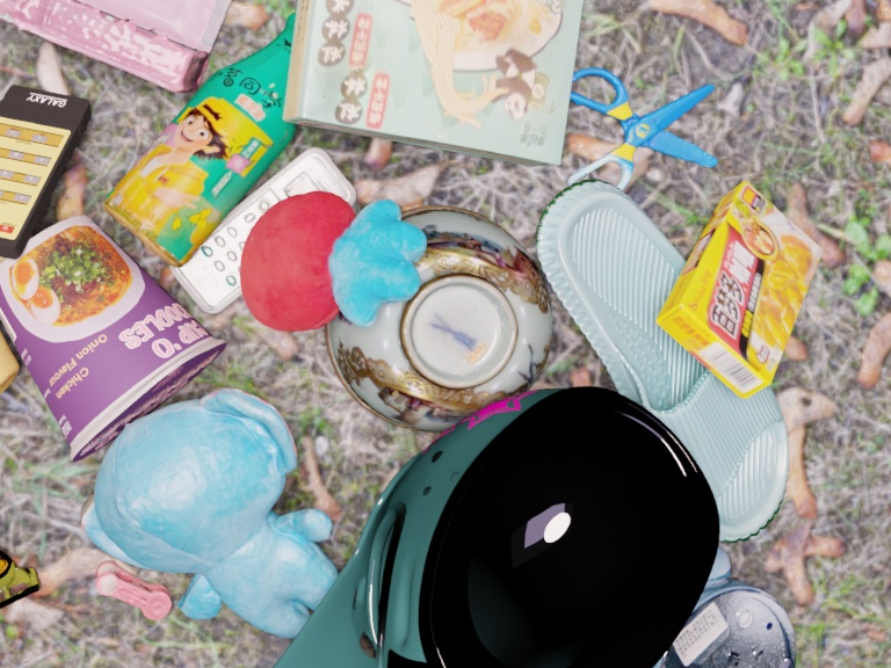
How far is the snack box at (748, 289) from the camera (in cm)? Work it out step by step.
Opposite edges: (783, 213), (705, 366)
Real size: about 11.4 cm
Apparent size = sqrt((783 - 705)^2 + (366 - 213)^2) = 172 px
Focal length: about 1060 px
Depth = focal length * real size / apparent size = 1060 * 11.4 / 172 = 70.3 cm
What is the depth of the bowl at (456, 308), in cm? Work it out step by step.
Opposite edges: (511, 235), (383, 419)
Real size: about 14.8 cm
Apparent size = sqrt((511 - 383)^2 + (419 - 235)^2) = 224 px
Depth = focal length * real size / apparent size = 1060 * 14.8 / 224 = 70.0 cm
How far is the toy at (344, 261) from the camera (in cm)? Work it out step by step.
Opposite edges: (242, 253), (424, 253)
Real size: about 11.5 cm
Apparent size = 424 - 242 = 182 px
Depth = focal length * real size / apparent size = 1060 * 11.5 / 182 = 67.0 cm
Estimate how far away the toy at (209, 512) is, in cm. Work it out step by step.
Opposite edges: (82, 521), (331, 521)
Real size: about 16.1 cm
Apparent size = 331 - 82 = 249 px
Depth = focal length * real size / apparent size = 1060 * 16.1 / 249 = 68.5 cm
